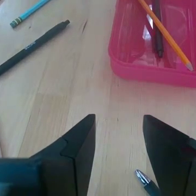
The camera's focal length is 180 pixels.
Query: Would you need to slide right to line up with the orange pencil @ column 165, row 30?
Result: yes
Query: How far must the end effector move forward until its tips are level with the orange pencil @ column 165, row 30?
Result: roughly 17.3 cm
